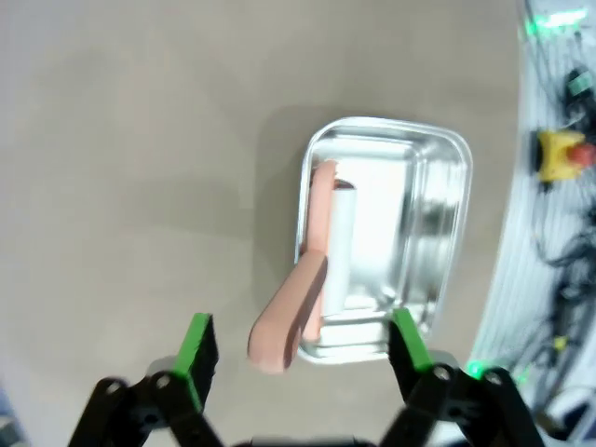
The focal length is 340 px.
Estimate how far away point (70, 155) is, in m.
0.23
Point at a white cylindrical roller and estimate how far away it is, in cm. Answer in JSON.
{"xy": [336, 286], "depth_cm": 25.0}
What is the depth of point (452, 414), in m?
0.09
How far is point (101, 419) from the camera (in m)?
0.07
